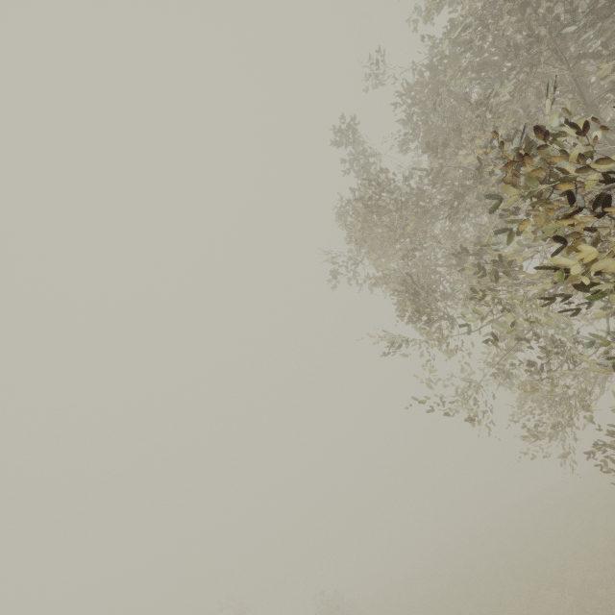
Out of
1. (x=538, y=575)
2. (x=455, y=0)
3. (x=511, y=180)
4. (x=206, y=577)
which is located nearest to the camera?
(x=511, y=180)

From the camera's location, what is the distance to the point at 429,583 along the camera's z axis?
28.0 meters

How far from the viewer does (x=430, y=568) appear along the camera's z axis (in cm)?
3195

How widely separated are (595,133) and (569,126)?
0.43m

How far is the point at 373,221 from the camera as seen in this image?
26.1 feet

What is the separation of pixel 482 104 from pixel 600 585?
2068 cm

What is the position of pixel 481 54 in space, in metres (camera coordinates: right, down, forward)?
(3.33, -4.84, 5.88)

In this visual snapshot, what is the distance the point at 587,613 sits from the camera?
12.6 meters

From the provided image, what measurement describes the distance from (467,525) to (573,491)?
2416 centimetres

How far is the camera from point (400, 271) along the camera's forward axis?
694 centimetres

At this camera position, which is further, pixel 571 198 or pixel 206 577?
pixel 206 577

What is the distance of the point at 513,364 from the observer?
516 centimetres

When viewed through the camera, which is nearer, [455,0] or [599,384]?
[455,0]

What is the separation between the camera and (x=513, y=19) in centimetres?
537

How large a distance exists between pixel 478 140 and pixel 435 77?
2.74 metres

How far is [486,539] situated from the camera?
31.0 metres

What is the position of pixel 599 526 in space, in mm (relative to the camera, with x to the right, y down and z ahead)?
(18243, 13674, 19234)

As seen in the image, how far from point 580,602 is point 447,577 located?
689 inches

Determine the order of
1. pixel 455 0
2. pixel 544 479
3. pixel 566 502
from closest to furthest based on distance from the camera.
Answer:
pixel 455 0
pixel 566 502
pixel 544 479

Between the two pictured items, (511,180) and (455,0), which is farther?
(455,0)
